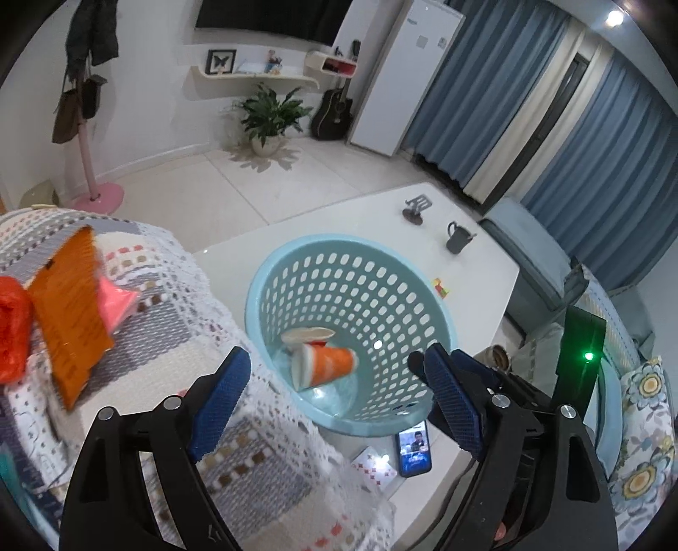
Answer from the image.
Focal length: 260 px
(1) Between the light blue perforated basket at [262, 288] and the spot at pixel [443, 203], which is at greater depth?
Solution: I'd go with the spot at pixel [443, 203].
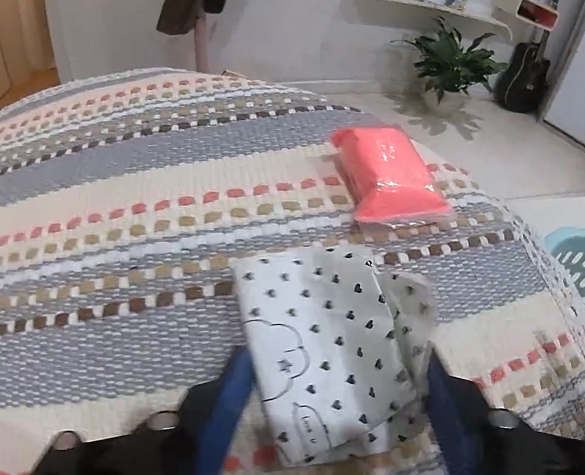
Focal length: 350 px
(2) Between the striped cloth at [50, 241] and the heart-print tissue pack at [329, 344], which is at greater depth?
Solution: I'd go with the striped cloth.
